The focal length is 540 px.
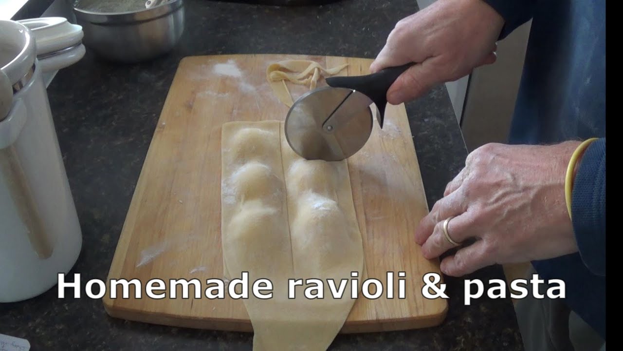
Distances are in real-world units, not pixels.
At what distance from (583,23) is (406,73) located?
28 centimetres

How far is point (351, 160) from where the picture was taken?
93 centimetres

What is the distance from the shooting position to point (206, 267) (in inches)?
28.9

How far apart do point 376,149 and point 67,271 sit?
531 mm

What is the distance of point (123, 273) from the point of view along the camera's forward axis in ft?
2.36

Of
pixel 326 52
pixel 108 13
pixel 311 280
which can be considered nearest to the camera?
pixel 311 280

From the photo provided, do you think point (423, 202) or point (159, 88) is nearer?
point (423, 202)

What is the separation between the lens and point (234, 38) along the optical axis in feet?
4.12

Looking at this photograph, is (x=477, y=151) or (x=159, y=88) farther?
(x=159, y=88)

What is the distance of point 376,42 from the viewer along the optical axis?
126cm

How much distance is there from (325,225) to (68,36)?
1.47ft

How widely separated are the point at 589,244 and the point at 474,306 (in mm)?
174

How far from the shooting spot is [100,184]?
878mm

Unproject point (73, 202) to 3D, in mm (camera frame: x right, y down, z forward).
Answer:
(-313, 35, 703)

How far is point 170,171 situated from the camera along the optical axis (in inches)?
34.7

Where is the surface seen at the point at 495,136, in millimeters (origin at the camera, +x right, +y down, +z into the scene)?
(707, -151, 2061)

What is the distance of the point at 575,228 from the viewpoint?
60 cm

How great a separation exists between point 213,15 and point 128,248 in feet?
2.53

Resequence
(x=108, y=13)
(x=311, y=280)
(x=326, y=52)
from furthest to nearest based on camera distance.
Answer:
(x=326, y=52) > (x=108, y=13) > (x=311, y=280)

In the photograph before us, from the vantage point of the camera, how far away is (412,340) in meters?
0.68

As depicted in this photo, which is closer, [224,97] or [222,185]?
[222,185]

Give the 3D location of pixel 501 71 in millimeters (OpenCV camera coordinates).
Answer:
(663, -363, 1871)

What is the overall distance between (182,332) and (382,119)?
0.44 m
